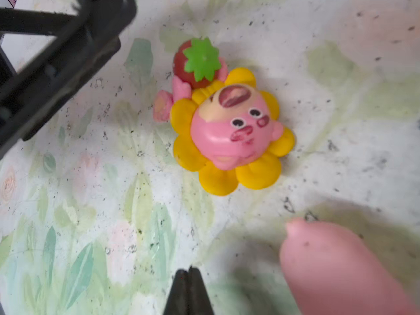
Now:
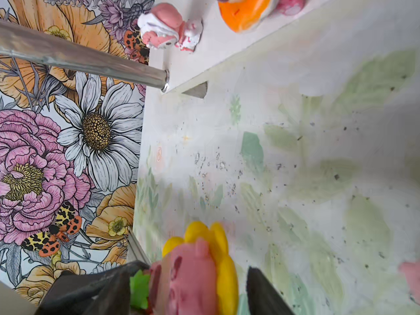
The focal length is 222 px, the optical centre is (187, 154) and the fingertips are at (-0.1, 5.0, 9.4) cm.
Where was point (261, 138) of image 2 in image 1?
[154, 44]
